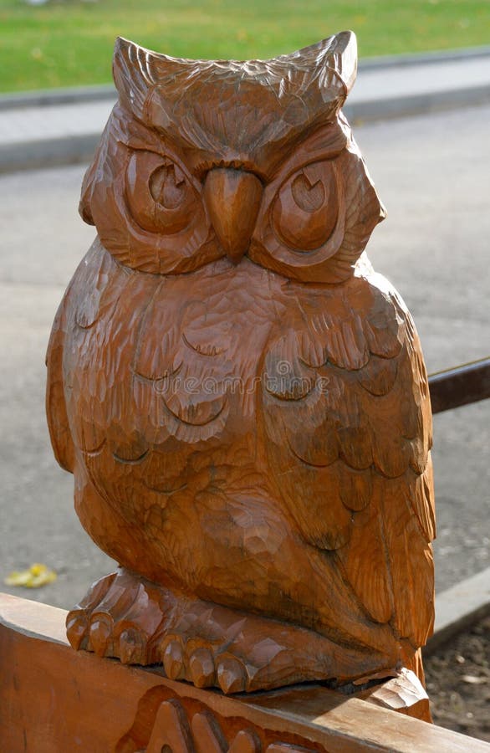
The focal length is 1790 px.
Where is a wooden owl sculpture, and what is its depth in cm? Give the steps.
Position in the image: (242, 383)
Edge pixels: (212, 62), (273, 684)
Span in the image = √((273 − 212)² + (684 − 62)²) = 625 px
Actual span ≈ 49.0 cm
Depth = focal length × actual span ÷ span in the image = 1790 × 49.0 ÷ 625 = 140.3 cm
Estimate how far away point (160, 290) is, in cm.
140.2
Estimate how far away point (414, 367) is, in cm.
143.9
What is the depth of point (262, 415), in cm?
138.7
